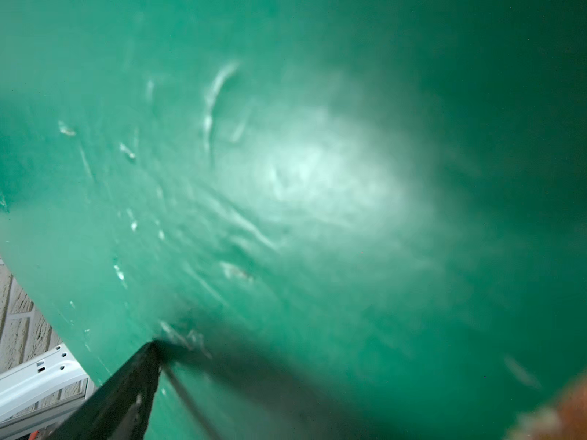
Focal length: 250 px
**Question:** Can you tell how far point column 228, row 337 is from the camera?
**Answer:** 0.067m or so.

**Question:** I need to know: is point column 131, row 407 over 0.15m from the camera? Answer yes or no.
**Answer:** no

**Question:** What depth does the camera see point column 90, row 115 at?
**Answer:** The camera is 0.055m from point column 90, row 115.

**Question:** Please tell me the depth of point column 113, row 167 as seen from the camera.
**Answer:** 0.059m from the camera.

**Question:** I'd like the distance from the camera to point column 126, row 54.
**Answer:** About 0.043m.

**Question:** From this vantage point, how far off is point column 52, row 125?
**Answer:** Estimated at 0.066m.

